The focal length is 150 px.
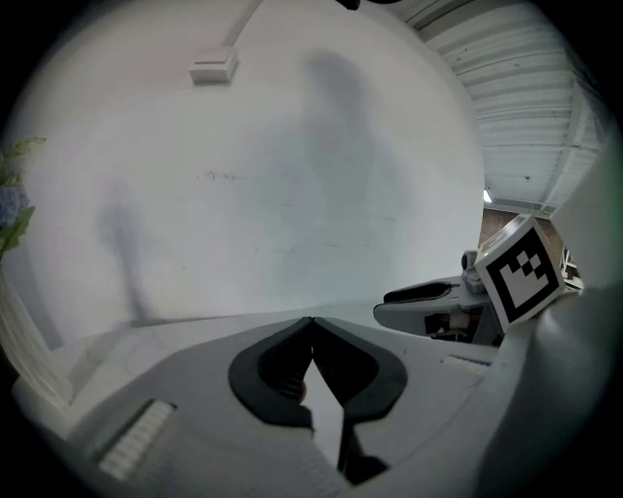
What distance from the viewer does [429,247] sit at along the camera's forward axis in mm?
530

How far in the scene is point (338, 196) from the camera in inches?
13.28

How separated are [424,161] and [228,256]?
28.05 inches

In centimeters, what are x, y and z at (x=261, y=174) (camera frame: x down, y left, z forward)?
(-14.9, 9.9, 26.9)

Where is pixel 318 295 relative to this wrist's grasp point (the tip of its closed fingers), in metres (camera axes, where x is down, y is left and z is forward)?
(0.073, -0.015, 0.268)

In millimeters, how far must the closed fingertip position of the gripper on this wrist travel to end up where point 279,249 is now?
227

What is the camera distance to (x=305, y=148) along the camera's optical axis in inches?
11.21

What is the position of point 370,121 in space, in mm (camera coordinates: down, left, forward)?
(-359, -169, 317)

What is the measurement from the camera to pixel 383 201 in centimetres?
38.7

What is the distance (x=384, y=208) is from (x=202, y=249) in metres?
0.471

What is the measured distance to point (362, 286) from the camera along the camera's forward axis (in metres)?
0.428

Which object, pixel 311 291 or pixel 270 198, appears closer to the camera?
pixel 270 198

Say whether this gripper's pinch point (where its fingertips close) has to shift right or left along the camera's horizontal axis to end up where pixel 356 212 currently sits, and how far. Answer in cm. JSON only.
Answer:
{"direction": "right", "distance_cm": 11.3}

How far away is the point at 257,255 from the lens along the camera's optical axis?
0.302 metres

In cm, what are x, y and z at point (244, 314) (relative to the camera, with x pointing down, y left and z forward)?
(16.2, 15.9, 32.0)

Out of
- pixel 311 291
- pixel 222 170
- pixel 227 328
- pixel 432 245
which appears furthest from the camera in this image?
pixel 432 245

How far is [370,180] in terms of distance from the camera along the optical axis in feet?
1.175

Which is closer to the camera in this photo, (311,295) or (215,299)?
(215,299)

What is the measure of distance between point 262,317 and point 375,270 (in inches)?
13.81

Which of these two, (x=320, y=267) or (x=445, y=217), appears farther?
(x=445, y=217)

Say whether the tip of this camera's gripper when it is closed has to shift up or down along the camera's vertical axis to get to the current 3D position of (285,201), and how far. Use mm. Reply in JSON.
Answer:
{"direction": "up", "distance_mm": 152}

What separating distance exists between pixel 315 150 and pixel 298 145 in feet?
0.135

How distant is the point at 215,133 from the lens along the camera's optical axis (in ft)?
0.708

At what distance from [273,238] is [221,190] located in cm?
14.5

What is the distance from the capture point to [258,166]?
0.865 ft

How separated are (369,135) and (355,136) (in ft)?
0.164

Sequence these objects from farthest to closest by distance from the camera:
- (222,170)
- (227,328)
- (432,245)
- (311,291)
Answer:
(432,245), (311,291), (227,328), (222,170)
